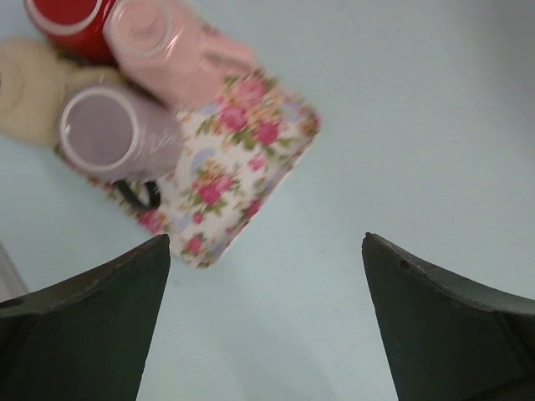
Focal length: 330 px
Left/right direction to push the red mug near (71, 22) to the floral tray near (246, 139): right.
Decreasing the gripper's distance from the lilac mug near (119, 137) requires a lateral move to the left.
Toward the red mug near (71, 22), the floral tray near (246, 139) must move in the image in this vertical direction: up.
